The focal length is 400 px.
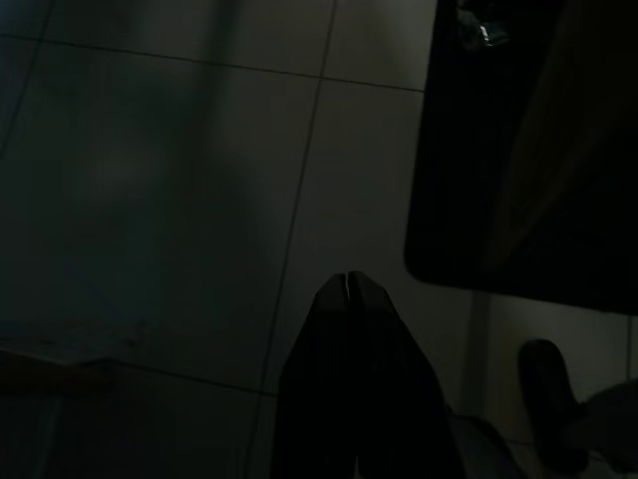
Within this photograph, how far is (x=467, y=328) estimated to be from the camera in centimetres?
68.8

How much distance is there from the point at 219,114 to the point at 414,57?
0.410 meters

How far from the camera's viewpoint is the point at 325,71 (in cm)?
80.0

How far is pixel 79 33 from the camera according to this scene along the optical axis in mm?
857

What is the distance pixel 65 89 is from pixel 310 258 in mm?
645

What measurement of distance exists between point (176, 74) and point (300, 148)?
0.321 meters

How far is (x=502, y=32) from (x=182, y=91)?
63.1cm

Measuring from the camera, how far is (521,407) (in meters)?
0.660

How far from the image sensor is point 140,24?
2.804 ft

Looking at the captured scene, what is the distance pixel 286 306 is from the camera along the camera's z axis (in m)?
0.711

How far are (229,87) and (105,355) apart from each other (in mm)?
569

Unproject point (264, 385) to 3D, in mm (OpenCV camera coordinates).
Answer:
(-91, 248, 687)

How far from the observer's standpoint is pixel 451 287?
2.305ft

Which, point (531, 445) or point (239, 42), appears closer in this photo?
point (531, 445)

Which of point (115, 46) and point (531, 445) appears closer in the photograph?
point (531, 445)

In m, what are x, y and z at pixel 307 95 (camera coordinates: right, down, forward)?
(-0.019, -0.295, 0.792)

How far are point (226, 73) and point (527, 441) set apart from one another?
884 mm

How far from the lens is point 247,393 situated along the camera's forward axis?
68.5 centimetres

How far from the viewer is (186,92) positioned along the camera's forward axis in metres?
0.823

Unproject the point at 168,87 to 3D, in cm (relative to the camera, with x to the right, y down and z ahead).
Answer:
(-31.1, -32.6, 82.9)
